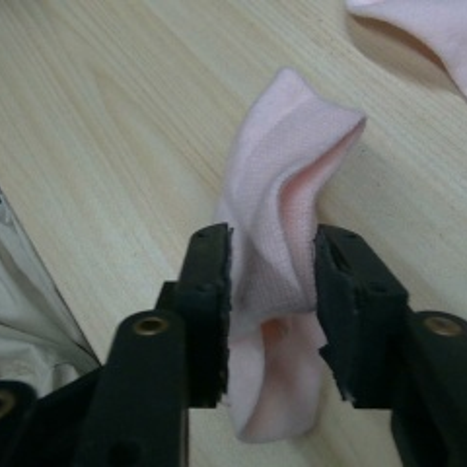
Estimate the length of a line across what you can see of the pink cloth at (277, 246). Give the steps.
True span ≈ 9.1 cm
Endpoints: (245, 440), (304, 83)
Span in pixels = √((304 − 245)² + (440 − 83)²) = 362 px
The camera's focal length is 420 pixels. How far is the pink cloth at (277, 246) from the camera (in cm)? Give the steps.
Distance = focal length × true span / span in pixels = 420 × 9.1 / 362 = 10.6 cm
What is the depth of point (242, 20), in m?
0.18
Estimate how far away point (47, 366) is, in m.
0.21
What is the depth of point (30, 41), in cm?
21.1
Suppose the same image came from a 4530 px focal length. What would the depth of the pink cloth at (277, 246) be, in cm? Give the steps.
Distance = focal length × true span / span in pixels = 4530 × 9.1 / 362 = 113.9 cm
